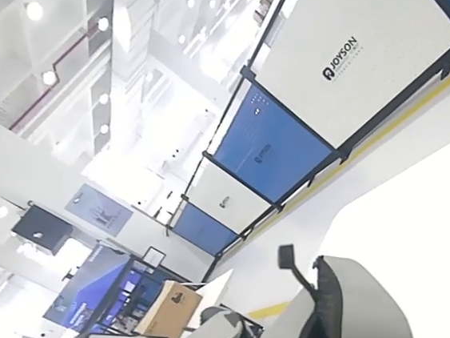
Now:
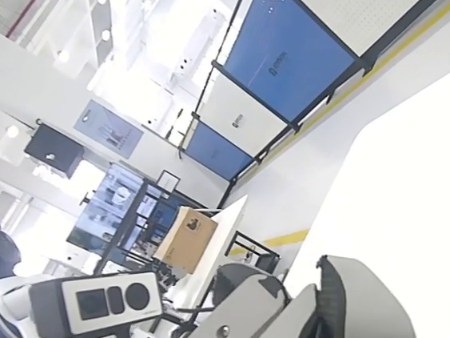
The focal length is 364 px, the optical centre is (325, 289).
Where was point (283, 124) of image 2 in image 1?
[267, 205]
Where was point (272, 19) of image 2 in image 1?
[258, 118]
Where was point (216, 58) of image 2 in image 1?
[206, 149]
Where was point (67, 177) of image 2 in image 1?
[52, 254]
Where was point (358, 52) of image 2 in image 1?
[335, 145]
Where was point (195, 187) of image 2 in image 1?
[180, 262]
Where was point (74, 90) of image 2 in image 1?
[69, 174]
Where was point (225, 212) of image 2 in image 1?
[210, 286]
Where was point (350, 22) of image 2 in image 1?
[326, 122]
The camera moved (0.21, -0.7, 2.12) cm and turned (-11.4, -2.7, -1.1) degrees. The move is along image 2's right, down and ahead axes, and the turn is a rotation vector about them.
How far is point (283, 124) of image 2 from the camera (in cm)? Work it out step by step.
In image 1: (267, 205)
Lens distortion: small
Without the rotation = (267, 205) rotated by (11.4, 2.7, 1.1) degrees = (284, 124)
Disparity in x = 284 − 283 = 1 px, too small to triangulate
Depth by eye ≈ 386.9 cm
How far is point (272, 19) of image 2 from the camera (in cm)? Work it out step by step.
In image 1: (258, 118)
Lens distortion: small
Without the rotation = (258, 118) rotated by (11.4, 2.7, 1.1) degrees = (273, 20)
Disparity in x = 273 − 272 = 1 px, too small to triangulate
Depth by eye ≈ 280.1 cm
